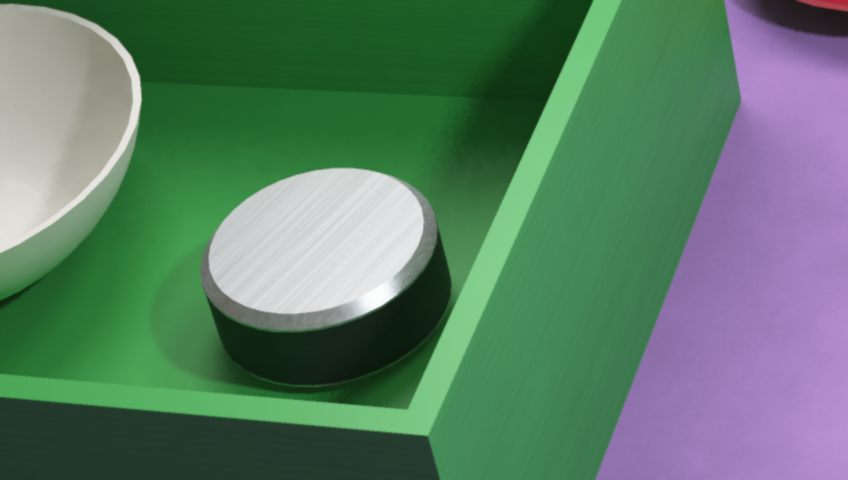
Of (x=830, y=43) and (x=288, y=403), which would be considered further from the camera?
(x=830, y=43)

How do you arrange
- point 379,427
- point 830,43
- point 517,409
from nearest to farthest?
point 379,427
point 517,409
point 830,43

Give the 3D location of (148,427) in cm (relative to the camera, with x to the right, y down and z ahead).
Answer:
(-8.1, 5.5, 90.5)

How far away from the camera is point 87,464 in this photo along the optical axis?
0.926 metres

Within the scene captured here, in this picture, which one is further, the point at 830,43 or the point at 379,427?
the point at 830,43

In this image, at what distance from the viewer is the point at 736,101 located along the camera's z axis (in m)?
1.143

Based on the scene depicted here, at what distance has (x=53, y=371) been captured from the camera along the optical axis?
1.105 meters

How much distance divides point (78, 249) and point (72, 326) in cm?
4.4

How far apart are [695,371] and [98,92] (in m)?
0.274

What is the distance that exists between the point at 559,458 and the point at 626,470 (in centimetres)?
4.4

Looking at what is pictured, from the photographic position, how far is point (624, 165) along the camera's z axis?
1.021 meters

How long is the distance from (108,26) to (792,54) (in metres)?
0.269

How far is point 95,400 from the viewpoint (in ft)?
2.979

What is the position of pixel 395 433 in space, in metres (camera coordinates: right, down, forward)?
(-0.008, 0.055, 0.872)

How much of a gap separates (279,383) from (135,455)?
0.157 metres

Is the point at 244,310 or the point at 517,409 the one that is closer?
the point at 517,409

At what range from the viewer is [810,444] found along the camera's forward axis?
100.5 cm

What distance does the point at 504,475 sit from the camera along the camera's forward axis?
3.050 ft

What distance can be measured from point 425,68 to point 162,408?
1.016 feet

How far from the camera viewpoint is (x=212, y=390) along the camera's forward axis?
1.080 metres

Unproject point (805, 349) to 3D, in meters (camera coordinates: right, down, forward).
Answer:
(0.129, 0.037, 1.040)

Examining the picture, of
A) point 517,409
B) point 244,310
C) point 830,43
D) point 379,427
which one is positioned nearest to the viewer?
point 379,427

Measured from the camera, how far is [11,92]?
3.950 ft
